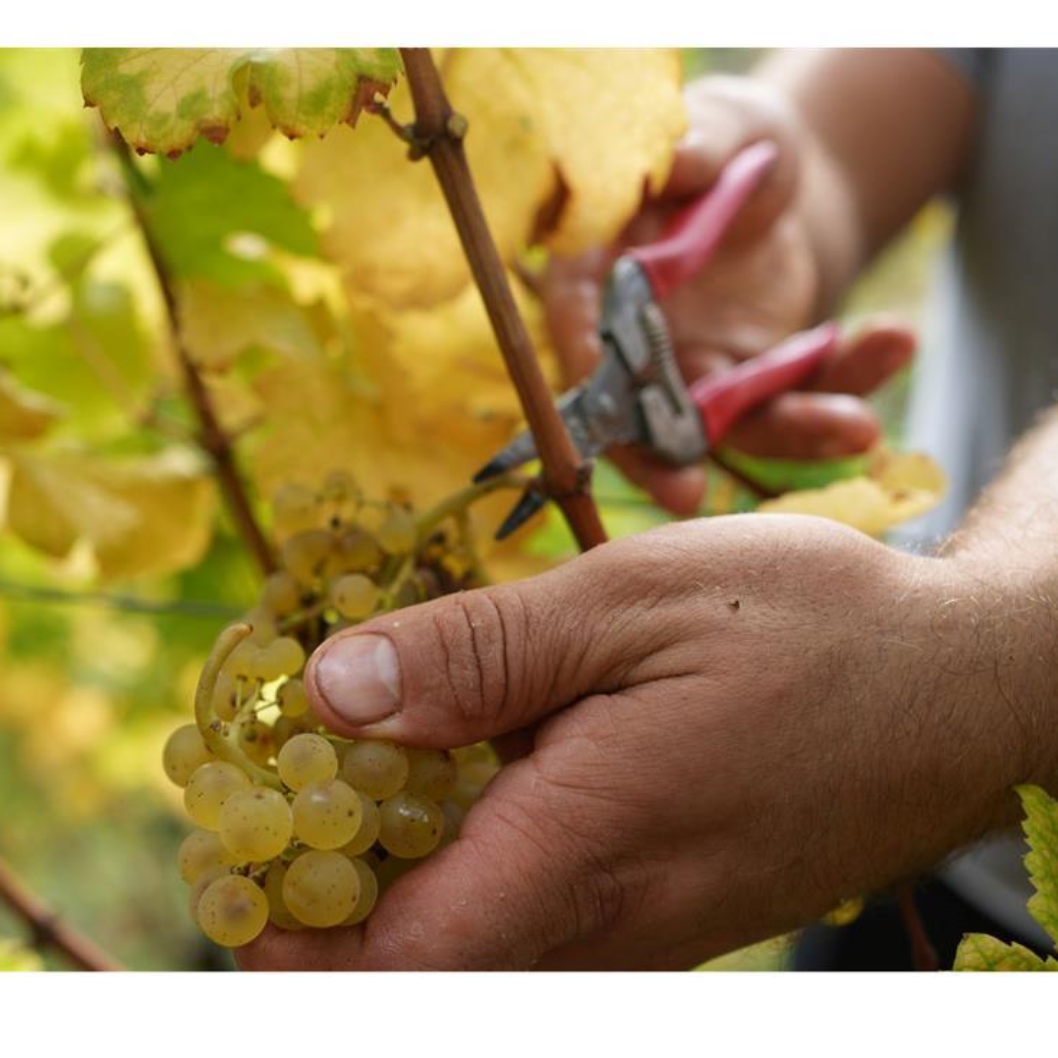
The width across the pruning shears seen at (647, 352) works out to 0.059 meters.
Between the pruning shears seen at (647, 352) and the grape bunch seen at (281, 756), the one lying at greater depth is the pruning shears.
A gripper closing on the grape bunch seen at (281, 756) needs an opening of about 0.077 meters.
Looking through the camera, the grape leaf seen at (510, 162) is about 0.654 meters away.
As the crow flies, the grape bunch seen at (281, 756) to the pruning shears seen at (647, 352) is 0.220 meters.
